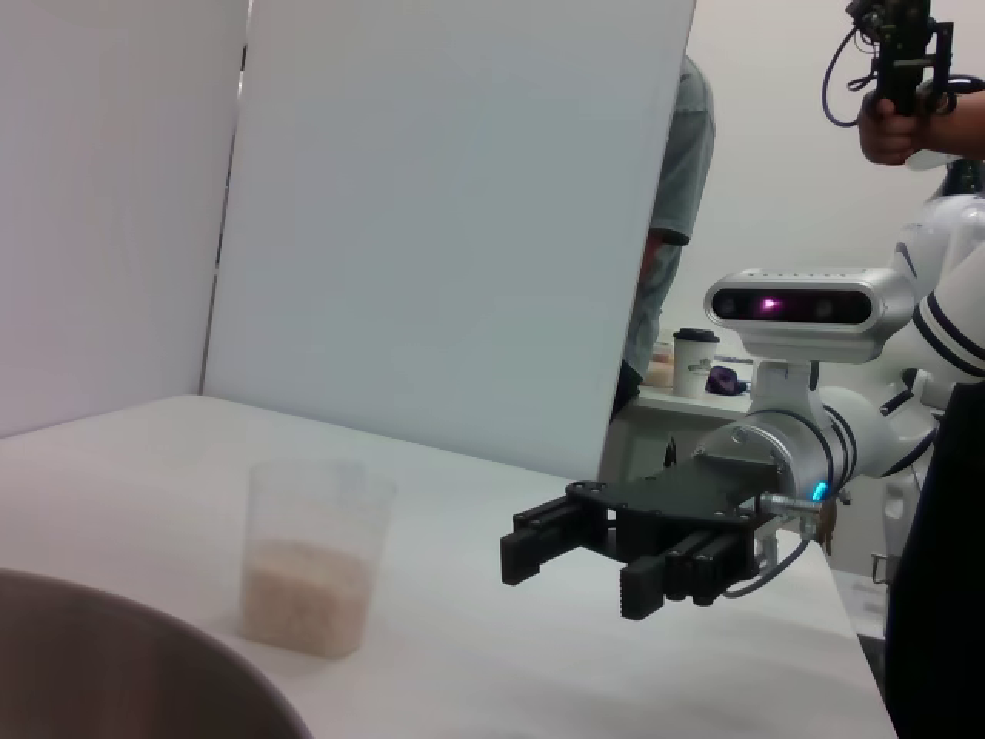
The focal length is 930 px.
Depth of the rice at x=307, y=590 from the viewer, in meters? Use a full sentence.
The z-distance from the camera to the rice at x=307, y=590 is 0.427 m.
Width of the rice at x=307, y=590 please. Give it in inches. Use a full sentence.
In reality, the rice at x=307, y=590 is 2.3 in wide.
